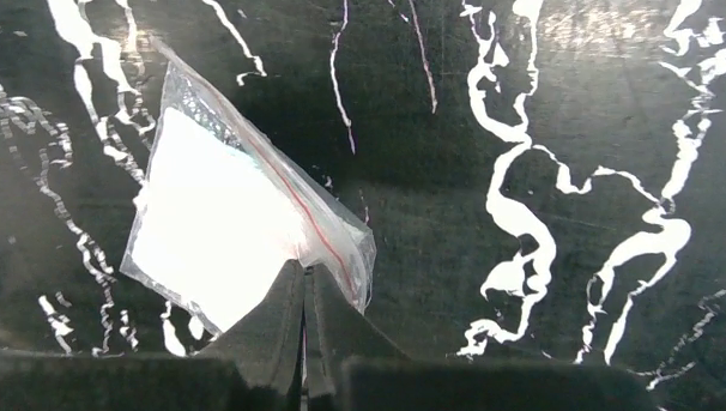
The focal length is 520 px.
What's the distance from my viewpoint to pixel <472, 253>? A rough figure will do.
Answer:
The camera is separated from pixel <472, 253> by 194 mm.
What's the distance from my viewpoint to pixel <441, 306>? A rough figure will do.
Answer:
The camera is separated from pixel <441, 306> by 209 mm.
What's the distance from my viewpoint to pixel <221, 176>? A rough figure will do.
Answer:
The camera is separated from pixel <221, 176> by 157 mm.
What's the distance from my viewpoint to pixel <609, 249>? A rough figure will do.
Answer:
The camera is separated from pixel <609, 249> by 186 mm.
What's the distance from my viewpoint to pixel <23, 273>? A rough figure will do.
Answer:
The camera is separated from pixel <23, 273> by 233 mm.
